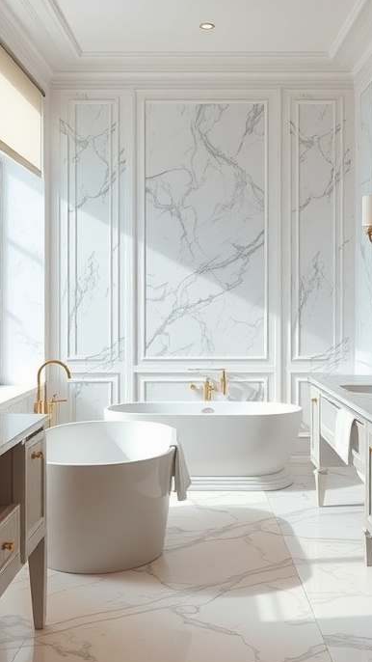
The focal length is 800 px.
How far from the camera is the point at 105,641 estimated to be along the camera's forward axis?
8.80 ft

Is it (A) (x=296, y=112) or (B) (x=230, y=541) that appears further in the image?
(A) (x=296, y=112)

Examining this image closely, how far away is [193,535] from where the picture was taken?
3.87 meters

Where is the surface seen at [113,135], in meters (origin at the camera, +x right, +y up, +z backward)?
(-0.49, 1.32, -5.41)

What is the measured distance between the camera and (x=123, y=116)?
213 inches

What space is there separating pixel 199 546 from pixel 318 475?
1.00 metres

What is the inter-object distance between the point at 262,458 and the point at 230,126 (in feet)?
7.34

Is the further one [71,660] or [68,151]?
[68,151]

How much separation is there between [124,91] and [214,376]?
6.64 feet

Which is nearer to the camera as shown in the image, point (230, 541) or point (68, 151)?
point (230, 541)

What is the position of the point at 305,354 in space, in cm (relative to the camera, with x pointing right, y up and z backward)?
(82, -16, -543)

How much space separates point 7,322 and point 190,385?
128cm

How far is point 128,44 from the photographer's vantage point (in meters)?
5.00

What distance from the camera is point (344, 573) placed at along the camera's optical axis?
3.33 meters

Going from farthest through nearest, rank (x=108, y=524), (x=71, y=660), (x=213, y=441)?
(x=213, y=441) > (x=108, y=524) > (x=71, y=660)

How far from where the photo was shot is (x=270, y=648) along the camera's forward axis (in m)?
2.61

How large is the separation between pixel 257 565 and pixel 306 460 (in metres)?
2.05

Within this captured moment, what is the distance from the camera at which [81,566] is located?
333 centimetres

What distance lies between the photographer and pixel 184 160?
538 centimetres

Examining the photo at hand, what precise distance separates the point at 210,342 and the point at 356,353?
3.23ft

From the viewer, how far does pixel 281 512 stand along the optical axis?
168 inches

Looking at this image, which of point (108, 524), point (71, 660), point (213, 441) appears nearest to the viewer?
point (71, 660)

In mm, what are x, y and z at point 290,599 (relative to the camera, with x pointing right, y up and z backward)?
(395, -1014, -3033)
